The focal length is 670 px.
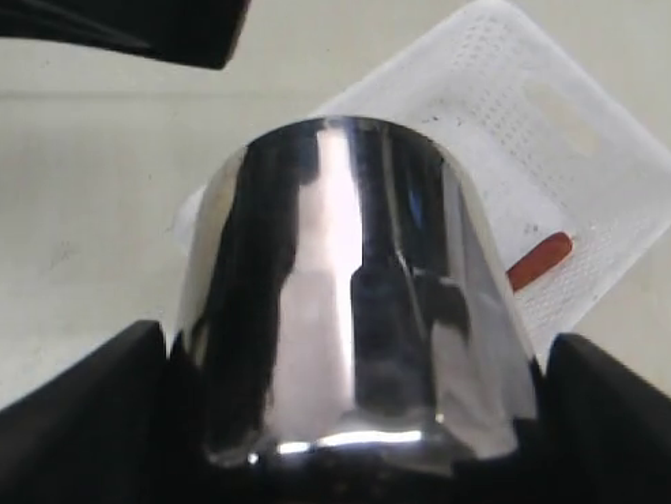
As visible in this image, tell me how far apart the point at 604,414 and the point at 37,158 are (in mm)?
349

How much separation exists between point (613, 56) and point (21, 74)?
0.387 metres

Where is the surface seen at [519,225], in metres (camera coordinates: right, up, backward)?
(0.112, 0.016, -0.410)

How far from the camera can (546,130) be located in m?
0.391

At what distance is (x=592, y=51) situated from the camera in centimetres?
46.5

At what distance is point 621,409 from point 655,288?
1.173 feet

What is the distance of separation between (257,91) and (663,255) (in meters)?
0.272

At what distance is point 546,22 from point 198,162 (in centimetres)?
26.7

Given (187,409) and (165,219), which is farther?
(165,219)

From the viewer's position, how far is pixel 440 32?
35.6cm

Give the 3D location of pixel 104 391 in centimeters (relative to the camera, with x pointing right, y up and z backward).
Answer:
(-3.1, -1.9, -9.2)

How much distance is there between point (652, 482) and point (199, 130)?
347 millimetres

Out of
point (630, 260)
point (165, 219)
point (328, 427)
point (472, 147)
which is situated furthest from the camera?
point (472, 147)

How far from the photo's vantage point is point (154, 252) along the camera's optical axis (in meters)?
0.365

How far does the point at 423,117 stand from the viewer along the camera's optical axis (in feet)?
1.386

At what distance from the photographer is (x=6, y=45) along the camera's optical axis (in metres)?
0.388

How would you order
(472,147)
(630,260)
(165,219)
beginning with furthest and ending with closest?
(472,147) > (165,219) > (630,260)

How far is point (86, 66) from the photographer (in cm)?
39.3

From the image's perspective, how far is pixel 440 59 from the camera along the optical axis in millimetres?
389

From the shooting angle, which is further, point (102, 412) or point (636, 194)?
point (636, 194)

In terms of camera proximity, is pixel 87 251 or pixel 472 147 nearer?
pixel 87 251

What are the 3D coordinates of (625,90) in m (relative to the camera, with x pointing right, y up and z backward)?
(0.200, 0.112, -0.459)

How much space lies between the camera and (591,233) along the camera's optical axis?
0.391 m
